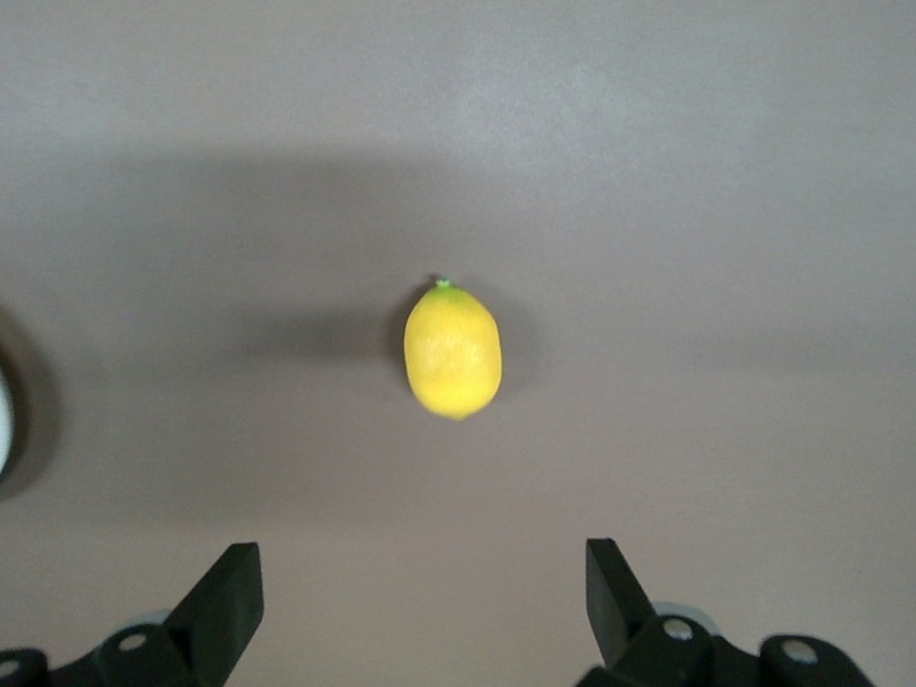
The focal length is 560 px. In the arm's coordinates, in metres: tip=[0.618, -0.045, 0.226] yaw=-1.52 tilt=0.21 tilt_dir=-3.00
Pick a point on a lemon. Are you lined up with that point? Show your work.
Lemon: pixel (452, 354)
Where the gripper would land: (434, 352)
Error right in the picture ≈ 0.011 m
Error up in the picture ≈ -0.001 m
Picture right, in the arm's axes = (cos(yaw), sin(yaw)) = (cos(-1.52), sin(-1.52)) = (0.051, -0.999)
Picture up, in the arm's axes = (-sin(yaw), cos(yaw)) = (0.999, 0.051)
Move = error right * picture right + error up * picture up = 0.011 * (0.051, -0.999) + (-0.001) * (0.999, 0.051) = (0.000, -0.011) m
Goal = tip + move = (0.618, -0.045) + (0.000, -0.011) = (0.618, -0.056) m
Distance to move = sqrt(0.000^2 + (-0.011)^2) = 0.011 m
Lined up (within 0.02 m)? 0.011 < 0.02, so yes
